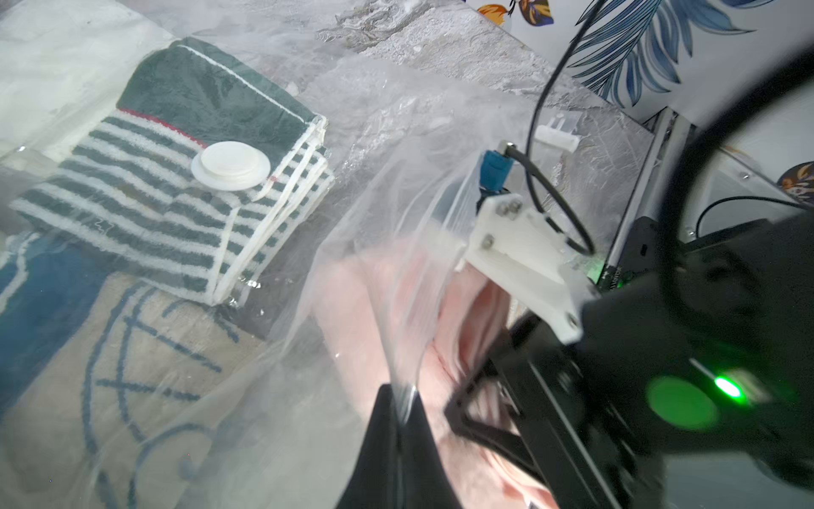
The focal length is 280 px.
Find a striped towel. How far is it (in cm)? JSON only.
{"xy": [176, 198], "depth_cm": 24.9}
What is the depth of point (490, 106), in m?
0.369
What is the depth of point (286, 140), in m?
0.277
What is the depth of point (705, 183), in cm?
38.4
